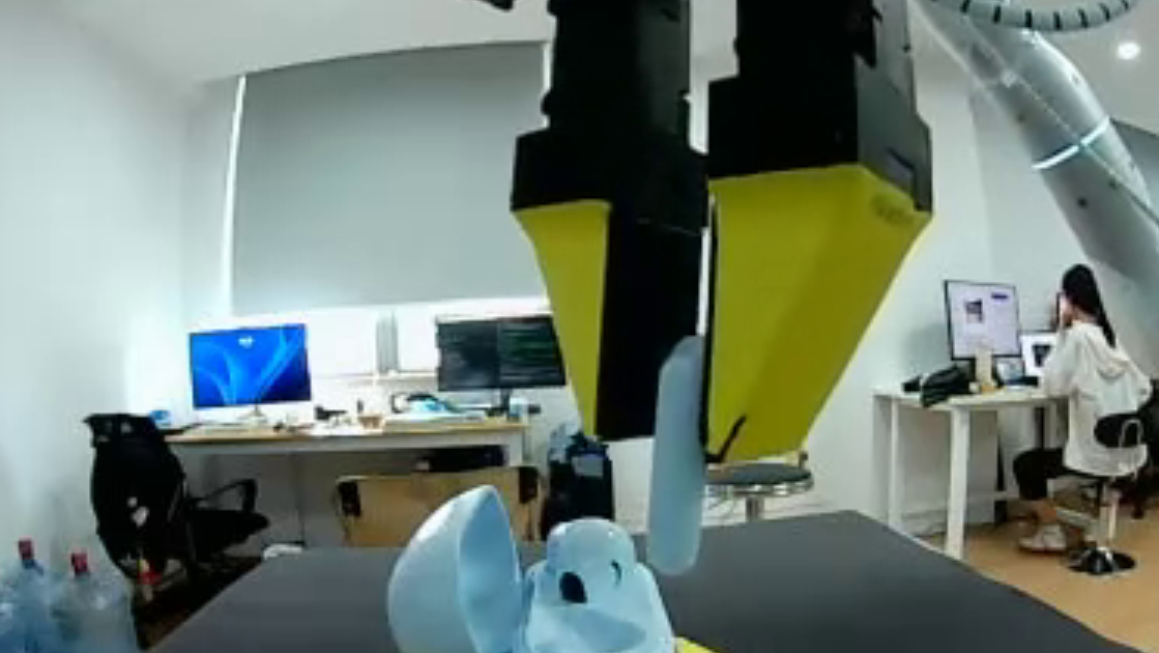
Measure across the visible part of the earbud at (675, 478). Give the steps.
Physical size: about 3.2 cm
Edges: (675, 346), (675, 573)
Size in the image = 573 - 346 = 227 px
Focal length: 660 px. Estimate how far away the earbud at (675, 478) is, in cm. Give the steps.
Distance from the camera = focal length * physical size / size in the image = 660 * 3.2 / 227 = 9.3 cm
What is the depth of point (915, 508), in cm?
272.4
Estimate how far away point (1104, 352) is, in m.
1.888
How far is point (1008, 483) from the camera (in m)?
2.876
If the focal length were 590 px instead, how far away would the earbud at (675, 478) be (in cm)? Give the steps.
Distance from the camera = focal length * physical size / size in the image = 590 * 3.2 / 227 = 8.3 cm
